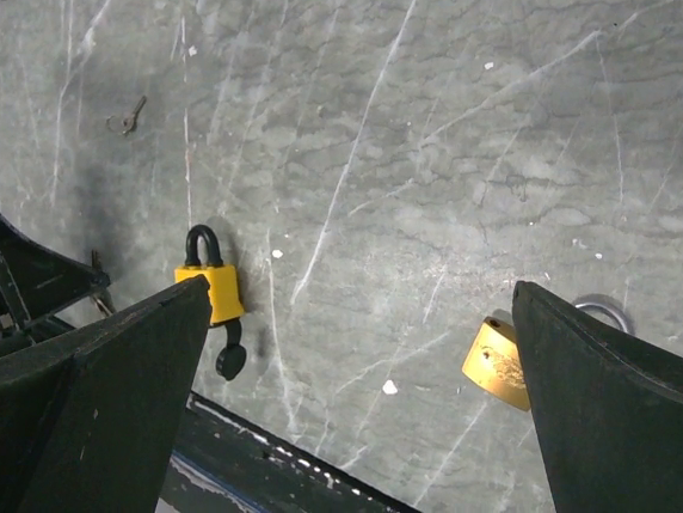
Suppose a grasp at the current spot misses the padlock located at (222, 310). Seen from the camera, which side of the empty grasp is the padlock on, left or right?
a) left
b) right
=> a
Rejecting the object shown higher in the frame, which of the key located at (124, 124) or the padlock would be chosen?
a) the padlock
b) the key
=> a
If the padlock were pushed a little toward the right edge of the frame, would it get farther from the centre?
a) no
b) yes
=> a
